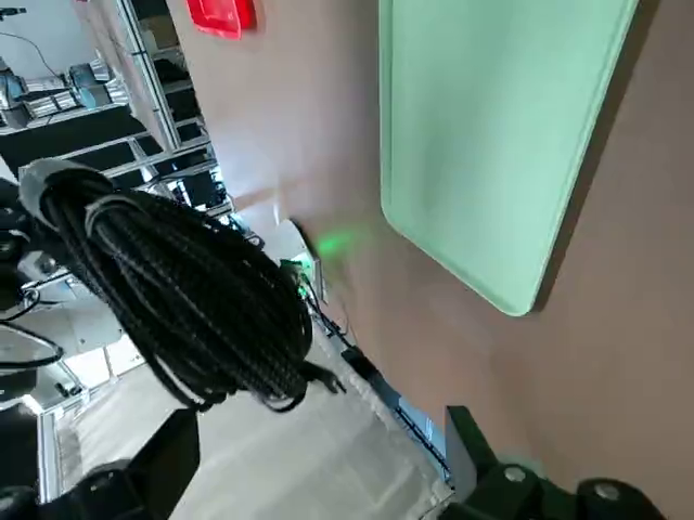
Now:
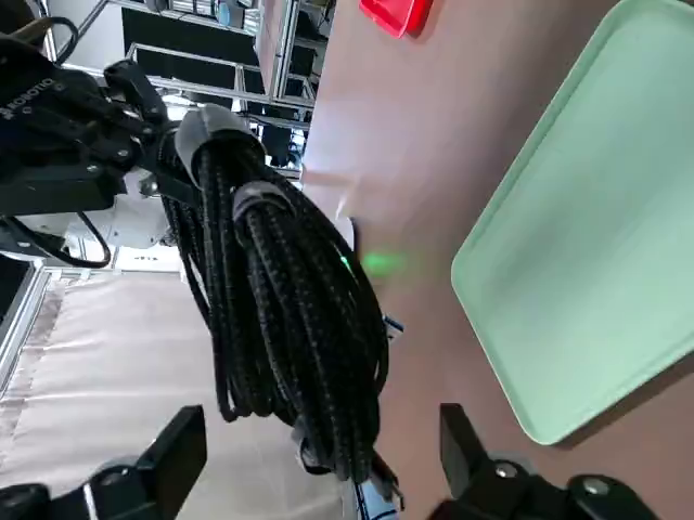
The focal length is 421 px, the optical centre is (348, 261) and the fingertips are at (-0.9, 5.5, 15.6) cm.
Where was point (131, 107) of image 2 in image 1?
[3, 210]
